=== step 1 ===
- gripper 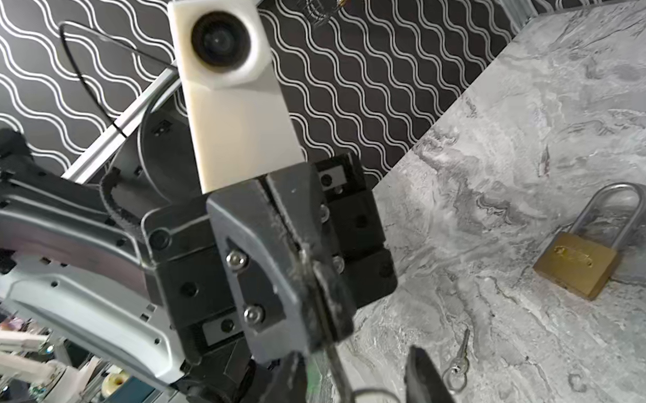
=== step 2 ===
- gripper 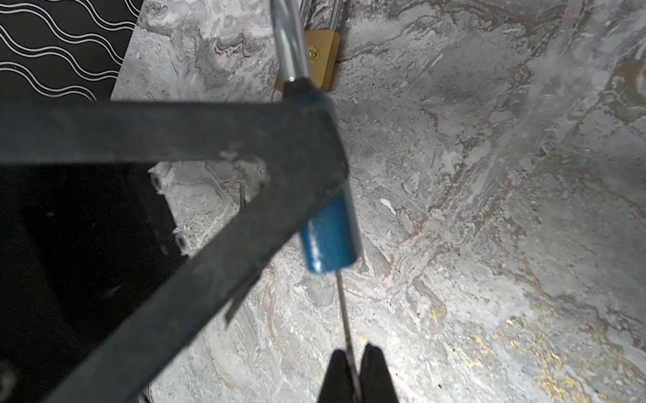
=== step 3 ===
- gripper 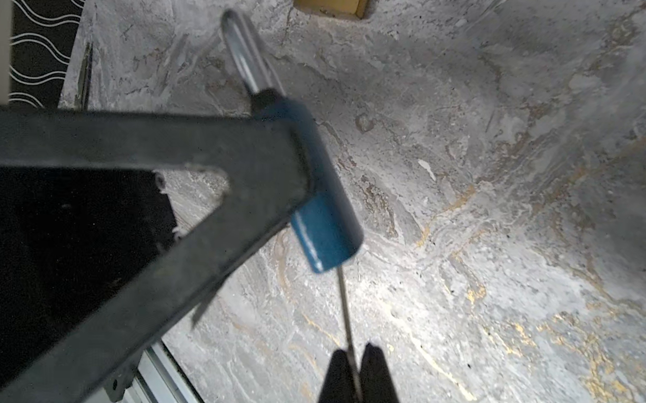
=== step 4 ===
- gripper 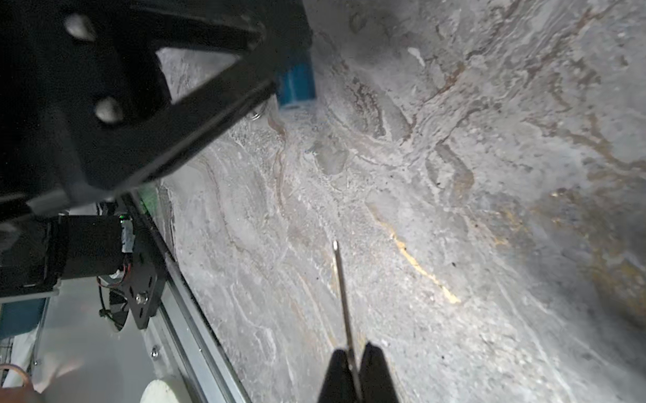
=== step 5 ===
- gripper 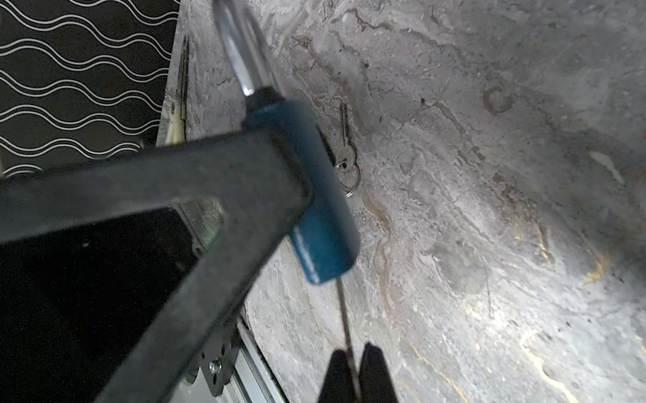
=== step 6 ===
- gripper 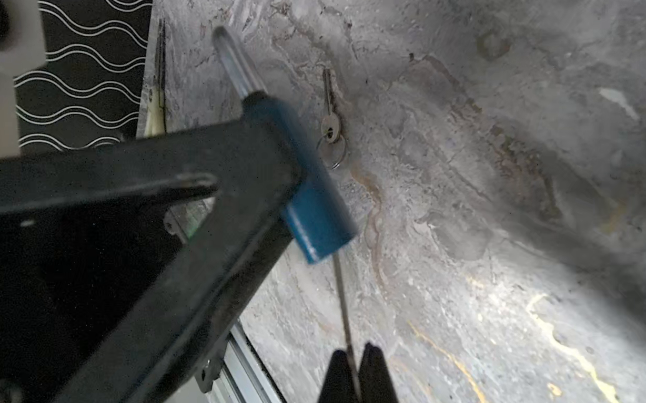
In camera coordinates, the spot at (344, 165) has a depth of 20.8 centimetres.
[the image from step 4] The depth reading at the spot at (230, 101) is 11.1 centimetres.
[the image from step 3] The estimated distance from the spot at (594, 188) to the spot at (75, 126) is 18.5 centimetres.
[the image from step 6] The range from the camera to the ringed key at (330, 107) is 21.1 centimetres.
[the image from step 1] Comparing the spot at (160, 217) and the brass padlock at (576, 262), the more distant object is the brass padlock at (576, 262).
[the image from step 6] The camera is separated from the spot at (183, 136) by 7.1 centimetres.
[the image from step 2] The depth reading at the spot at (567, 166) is 16.5 centimetres.
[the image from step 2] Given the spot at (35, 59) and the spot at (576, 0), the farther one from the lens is the spot at (35, 59).
